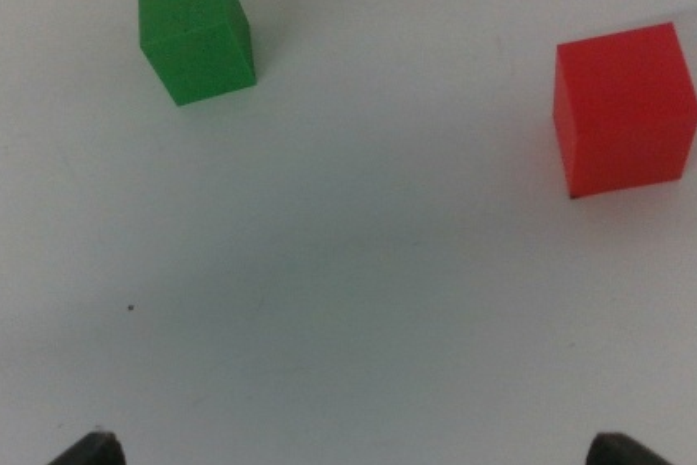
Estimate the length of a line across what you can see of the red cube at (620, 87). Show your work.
Real size ≈ 6.9 cm
Edges: (610, 34), (640, 183)
Apparent size = √((640 - 610)² + (183 - 34)²) = 152 px
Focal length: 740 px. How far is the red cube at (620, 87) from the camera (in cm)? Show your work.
Depth = focal length · real size / apparent size = 740 · 6.9 / 152 = 33.6 cm
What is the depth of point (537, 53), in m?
0.399
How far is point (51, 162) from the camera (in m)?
0.446
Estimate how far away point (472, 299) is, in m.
0.354
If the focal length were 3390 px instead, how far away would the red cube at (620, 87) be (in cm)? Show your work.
Depth = focal length · real size / apparent size = 3390 · 6.9 / 152 = 153.9 cm
